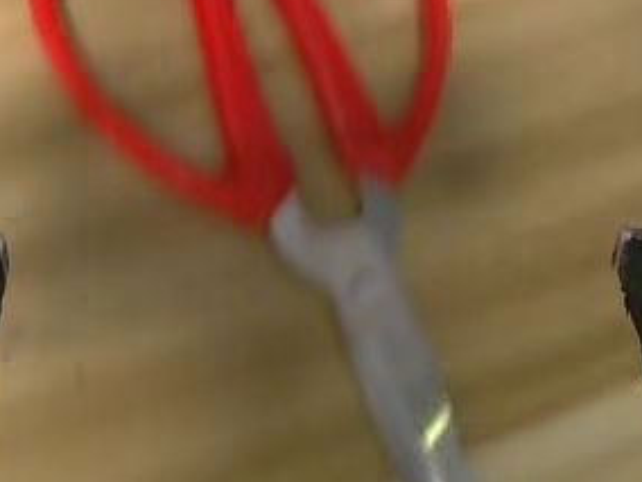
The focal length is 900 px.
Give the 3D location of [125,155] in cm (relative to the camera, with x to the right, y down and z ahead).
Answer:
(-4.1, -1.8, 18.4)

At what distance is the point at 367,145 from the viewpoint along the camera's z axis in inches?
7.52

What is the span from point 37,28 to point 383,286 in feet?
0.29

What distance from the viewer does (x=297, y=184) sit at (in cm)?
18.8

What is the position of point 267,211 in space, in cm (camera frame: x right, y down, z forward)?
(-1.1, -0.6, 18.3)

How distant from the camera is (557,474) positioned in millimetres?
196

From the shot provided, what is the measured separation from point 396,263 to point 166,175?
5.4 centimetres

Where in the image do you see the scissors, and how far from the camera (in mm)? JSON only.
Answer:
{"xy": [256, 69], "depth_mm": 199}

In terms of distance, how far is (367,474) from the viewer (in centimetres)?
18.6

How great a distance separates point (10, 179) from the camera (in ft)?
0.58

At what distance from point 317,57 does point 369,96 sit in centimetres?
1.9

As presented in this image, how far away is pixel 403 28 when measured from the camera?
0.695ft

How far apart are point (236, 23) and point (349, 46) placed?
30 millimetres

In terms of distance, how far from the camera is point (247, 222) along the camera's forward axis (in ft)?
0.60

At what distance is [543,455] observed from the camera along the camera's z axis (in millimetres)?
196
